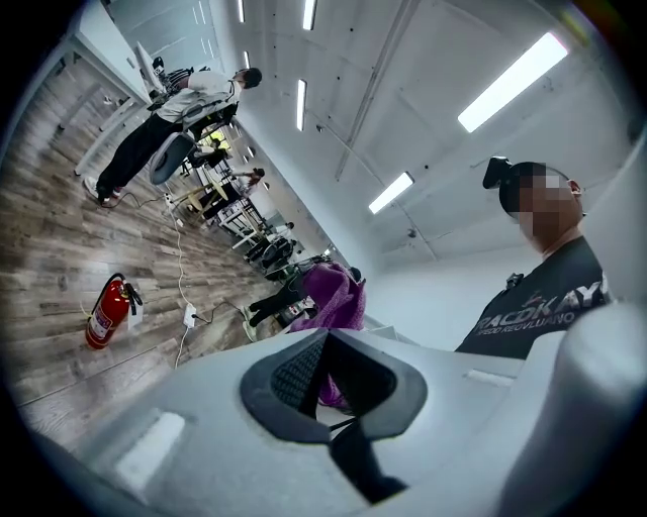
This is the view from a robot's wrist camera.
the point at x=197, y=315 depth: 1.06 m
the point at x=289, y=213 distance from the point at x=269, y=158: 1.74 m
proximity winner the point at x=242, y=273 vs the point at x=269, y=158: the point at x=242, y=273
